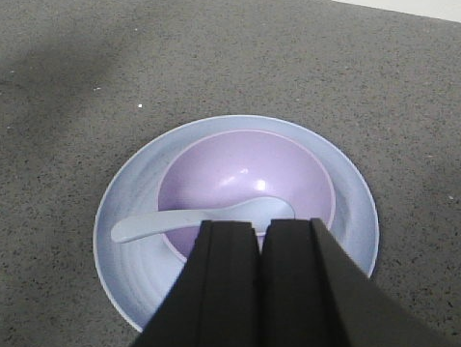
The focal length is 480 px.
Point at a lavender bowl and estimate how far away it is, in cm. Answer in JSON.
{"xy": [235, 166], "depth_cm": 41.1}
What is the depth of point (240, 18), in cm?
62.7
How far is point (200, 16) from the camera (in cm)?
63.1
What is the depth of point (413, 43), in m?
0.589
